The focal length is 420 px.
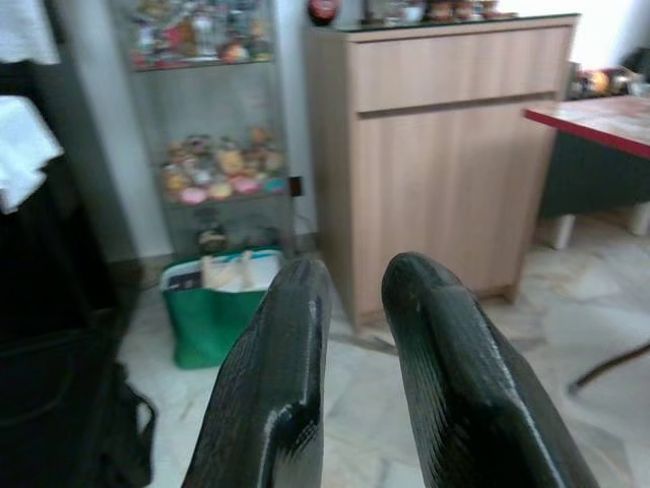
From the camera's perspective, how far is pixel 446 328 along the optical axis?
67 millimetres

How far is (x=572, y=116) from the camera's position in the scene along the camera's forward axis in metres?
0.833

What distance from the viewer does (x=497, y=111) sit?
3.332 ft

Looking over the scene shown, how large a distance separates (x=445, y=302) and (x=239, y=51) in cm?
119.6

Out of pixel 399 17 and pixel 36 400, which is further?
pixel 399 17

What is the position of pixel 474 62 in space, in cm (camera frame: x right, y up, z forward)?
(33.3, 40.7, 93.8)

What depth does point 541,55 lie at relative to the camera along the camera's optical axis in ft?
3.184

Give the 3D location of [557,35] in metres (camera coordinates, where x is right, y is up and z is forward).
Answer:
(0.530, 0.478, 0.954)

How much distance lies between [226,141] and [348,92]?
1.619 ft

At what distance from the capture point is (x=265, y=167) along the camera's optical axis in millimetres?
1234

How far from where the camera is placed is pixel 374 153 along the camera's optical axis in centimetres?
99.2

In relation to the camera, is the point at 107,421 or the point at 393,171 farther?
the point at 393,171

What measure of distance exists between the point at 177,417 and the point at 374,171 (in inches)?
31.05

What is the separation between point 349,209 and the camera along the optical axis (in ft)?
3.530

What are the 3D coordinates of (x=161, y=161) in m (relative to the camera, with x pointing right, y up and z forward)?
(-0.478, 0.230, 1.184)

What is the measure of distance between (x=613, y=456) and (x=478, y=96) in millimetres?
870

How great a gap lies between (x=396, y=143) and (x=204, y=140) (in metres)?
0.613

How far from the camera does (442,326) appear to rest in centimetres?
6.8

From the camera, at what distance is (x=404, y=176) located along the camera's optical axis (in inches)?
41.13

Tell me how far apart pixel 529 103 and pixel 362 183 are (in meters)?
0.464
